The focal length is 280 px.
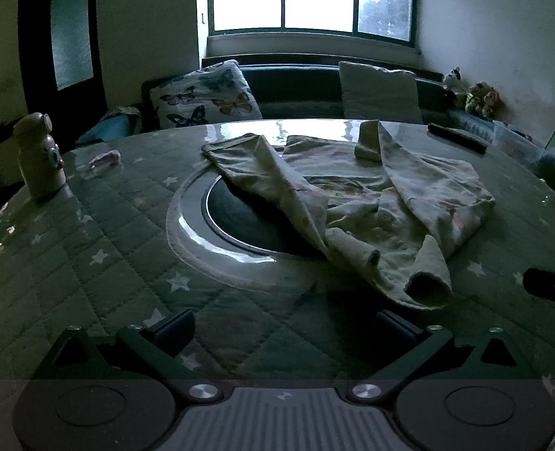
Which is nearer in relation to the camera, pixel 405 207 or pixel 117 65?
pixel 405 207

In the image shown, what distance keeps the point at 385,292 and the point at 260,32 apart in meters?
2.663

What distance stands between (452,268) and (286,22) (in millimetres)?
2753

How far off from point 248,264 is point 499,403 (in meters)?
0.211

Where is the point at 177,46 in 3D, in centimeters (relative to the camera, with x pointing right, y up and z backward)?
(-72.1, 129.7, -161.3)

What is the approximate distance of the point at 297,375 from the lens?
0.154 m

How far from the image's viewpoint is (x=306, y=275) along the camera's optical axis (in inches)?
8.75

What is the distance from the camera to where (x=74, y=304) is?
0.643 ft

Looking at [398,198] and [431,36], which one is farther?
[431,36]

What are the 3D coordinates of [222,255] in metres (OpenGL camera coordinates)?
(-0.049, -0.026, -0.245)

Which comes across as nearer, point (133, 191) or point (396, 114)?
point (133, 191)

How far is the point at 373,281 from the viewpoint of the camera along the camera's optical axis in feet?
0.593

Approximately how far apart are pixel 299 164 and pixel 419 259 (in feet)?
0.791

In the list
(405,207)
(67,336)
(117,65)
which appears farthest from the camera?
(117,65)

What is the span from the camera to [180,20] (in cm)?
149.7

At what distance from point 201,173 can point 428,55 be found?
2804 mm

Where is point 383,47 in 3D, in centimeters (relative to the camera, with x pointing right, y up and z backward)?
(99.5, 173.7, -216.5)

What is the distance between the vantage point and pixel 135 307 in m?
0.198

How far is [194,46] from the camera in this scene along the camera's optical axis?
1.650 metres

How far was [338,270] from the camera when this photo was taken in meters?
0.225

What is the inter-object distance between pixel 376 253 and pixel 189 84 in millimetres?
1697

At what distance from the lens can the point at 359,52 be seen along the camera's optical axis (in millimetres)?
2183

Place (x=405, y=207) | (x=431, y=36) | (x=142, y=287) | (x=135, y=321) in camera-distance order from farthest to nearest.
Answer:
(x=431, y=36) > (x=405, y=207) > (x=142, y=287) > (x=135, y=321)
